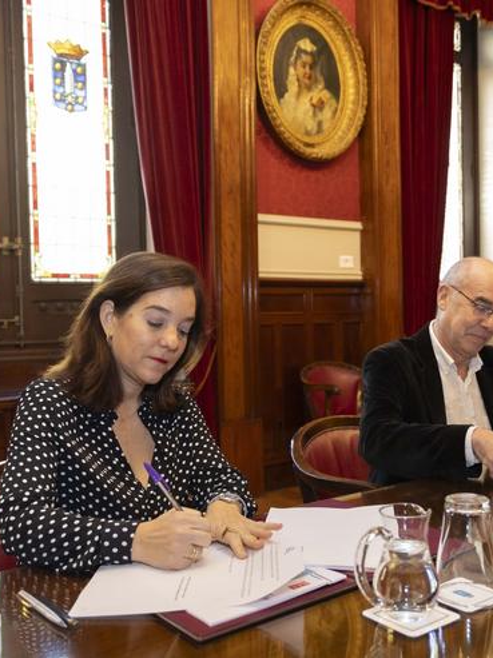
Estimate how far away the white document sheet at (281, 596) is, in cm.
104.1
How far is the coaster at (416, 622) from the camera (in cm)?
95.7
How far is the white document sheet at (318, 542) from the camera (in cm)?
135.4
